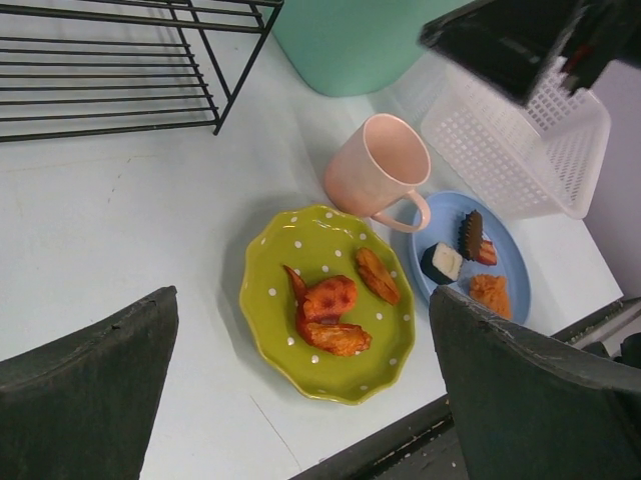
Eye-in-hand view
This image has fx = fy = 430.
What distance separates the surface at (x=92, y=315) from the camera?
32.4 cm
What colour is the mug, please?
Light pink
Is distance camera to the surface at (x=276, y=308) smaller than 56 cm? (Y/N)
Y
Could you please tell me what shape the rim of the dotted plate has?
Round with a scalloped edge
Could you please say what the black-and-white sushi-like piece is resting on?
The blue plate
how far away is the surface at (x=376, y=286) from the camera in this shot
45.1 cm
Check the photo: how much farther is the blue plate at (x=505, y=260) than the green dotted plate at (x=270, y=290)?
19.3 cm
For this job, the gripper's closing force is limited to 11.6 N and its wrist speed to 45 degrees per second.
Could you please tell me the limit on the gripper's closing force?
The gripper's closing force is limited to 11.6 N.
